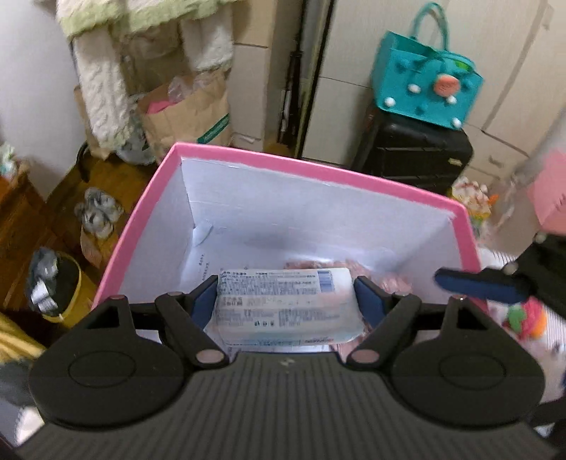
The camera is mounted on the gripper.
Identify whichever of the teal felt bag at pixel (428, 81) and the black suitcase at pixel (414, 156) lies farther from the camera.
black suitcase
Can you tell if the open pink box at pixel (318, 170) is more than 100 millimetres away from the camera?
Yes.
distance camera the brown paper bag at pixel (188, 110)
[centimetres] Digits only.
72
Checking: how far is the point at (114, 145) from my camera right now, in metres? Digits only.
0.57
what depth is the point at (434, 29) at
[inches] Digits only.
21
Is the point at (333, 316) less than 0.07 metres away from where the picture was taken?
No.
